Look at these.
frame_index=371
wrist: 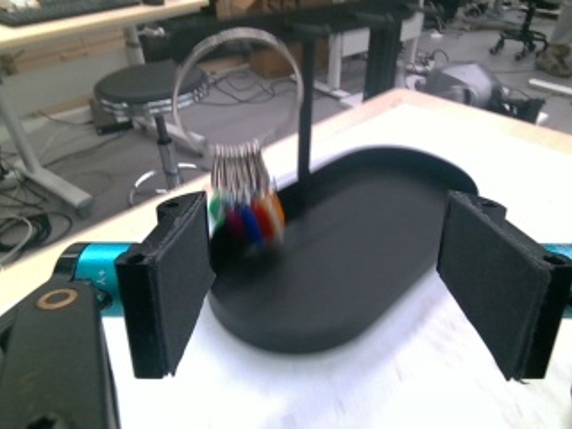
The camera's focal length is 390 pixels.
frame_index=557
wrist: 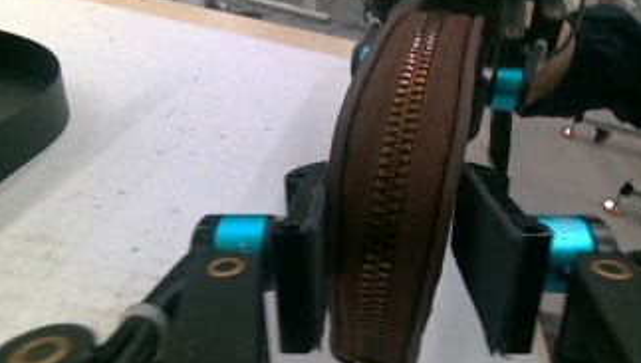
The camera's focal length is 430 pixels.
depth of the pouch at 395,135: 93 millimetres
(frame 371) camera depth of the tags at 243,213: 314 millimetres
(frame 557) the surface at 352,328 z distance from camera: 104 millimetres
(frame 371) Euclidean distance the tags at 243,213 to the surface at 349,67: 2523 millimetres
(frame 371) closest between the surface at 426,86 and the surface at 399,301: the surface at 399,301
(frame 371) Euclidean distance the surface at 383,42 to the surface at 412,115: 816 millimetres
